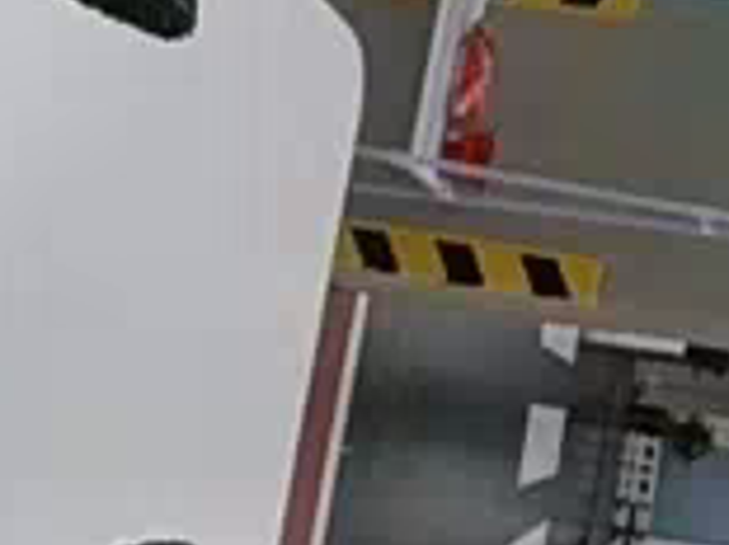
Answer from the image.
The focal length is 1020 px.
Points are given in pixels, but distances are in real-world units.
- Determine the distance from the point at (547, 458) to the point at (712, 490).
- It's about 6.46 m.
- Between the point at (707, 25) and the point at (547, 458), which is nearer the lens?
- Should be the point at (707, 25).
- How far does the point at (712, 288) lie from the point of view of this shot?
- It's 2.02 m away.
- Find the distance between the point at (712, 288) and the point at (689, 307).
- About 0.06 m.
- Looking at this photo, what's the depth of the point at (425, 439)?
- The point at (425, 439) sits about 4.42 m away.
